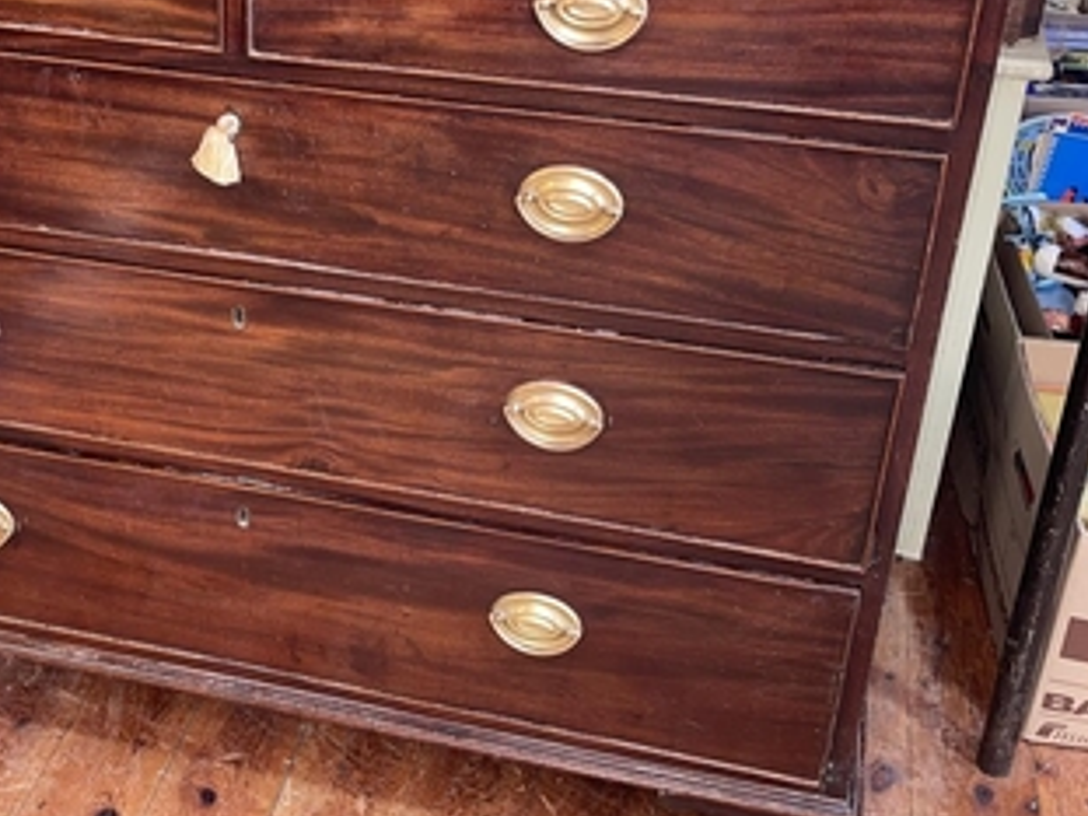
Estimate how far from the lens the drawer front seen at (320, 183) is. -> 6.8 ft
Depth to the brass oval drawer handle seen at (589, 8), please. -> 6.3 ft
